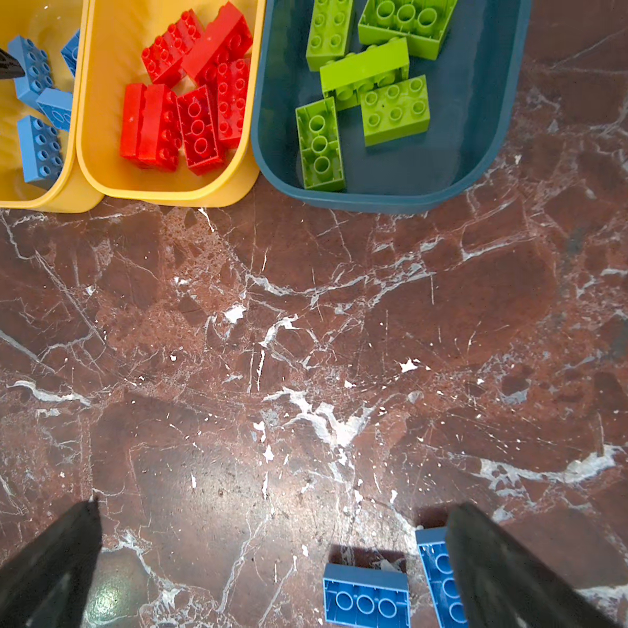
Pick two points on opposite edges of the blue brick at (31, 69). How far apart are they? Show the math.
Real span ≈ 6.6 cm
Edge pixels: (26, 38), (37, 99)
Span in the image = √((37 − 26)² + (99 − 38)²) = 62 px
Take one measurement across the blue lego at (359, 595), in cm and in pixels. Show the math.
Real span ≈ 6.5 cm
Edge pixels: (324, 595), (408, 595)
Span in the image = 408 − 324 = 84 px
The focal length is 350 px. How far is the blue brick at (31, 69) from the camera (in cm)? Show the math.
Depth = focal length × real span / span in the image = 350 × 6.6 / 62 = 37.3 cm
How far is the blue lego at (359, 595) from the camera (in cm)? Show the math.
Depth = focal length × real span / span in the image = 350 × 6.5 / 84 = 27.1 cm
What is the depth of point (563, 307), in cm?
25.4
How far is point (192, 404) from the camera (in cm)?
34.6
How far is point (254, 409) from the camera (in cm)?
32.6
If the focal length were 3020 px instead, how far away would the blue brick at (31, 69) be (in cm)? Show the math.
Depth = focal length × real span / span in the image = 3020 × 6.6 / 62 = 321.5 cm
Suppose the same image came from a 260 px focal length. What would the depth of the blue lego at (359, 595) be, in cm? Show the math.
Depth = focal length × real span / span in the image = 260 × 6.5 / 84 = 20.1 cm
